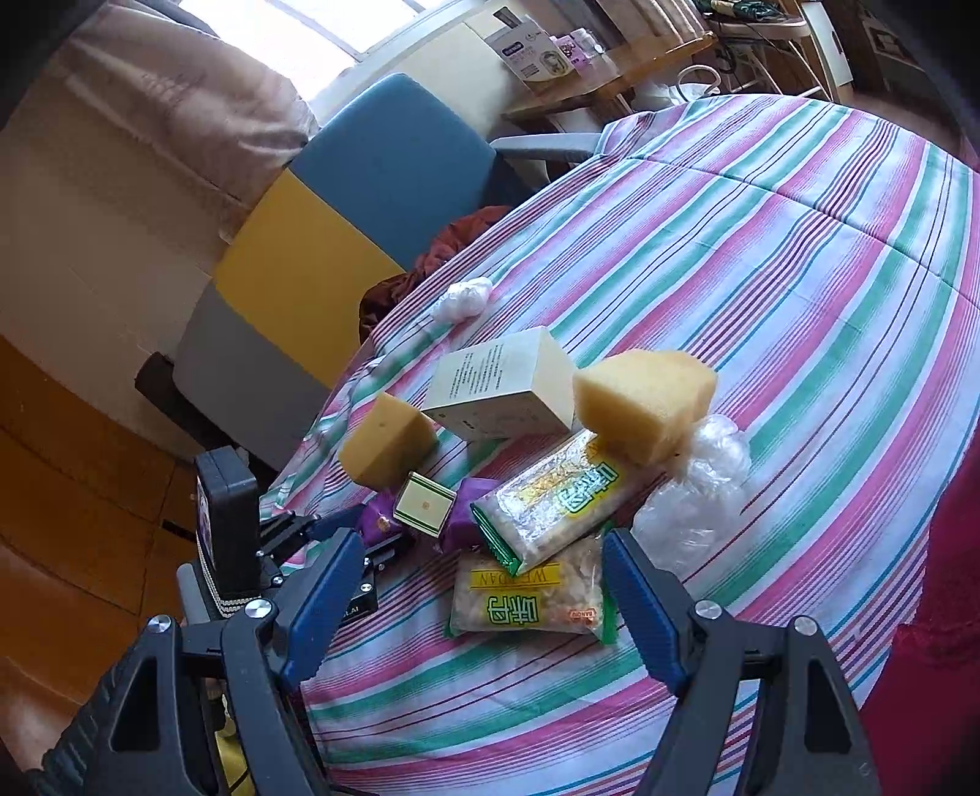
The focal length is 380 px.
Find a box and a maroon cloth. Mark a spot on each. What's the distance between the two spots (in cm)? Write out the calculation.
Box: pixel (501, 388), depth ≈ 22.7 cm
Maroon cloth: pixel (460, 233), depth ≈ 65.1 cm
Offset in the image plane ≈ 35.1 cm
Depth offset = 65.1 - 22.7 = 42.4 cm
Straight-line distance = sqrt(offset in the image plane^2 + depth offset^2) = sqrt(35.1^2 + 42.4^2) = 55.0 cm
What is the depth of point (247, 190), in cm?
73.4
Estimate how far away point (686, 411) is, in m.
0.146
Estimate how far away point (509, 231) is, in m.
0.420
